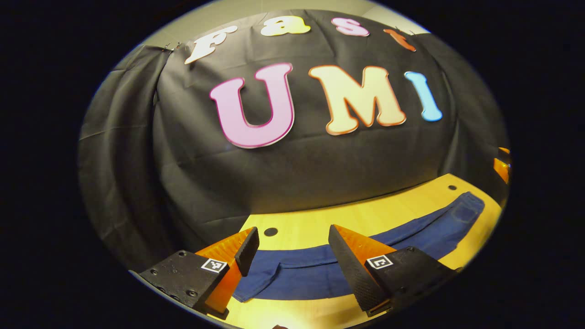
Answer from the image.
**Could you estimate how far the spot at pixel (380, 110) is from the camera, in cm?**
39.7 cm

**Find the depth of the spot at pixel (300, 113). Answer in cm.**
42.3 cm

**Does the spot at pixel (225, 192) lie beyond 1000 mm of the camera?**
No

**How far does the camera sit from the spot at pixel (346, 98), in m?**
0.399 m

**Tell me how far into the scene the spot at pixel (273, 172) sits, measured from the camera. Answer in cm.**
49.4 cm

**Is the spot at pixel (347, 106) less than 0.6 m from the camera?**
Yes

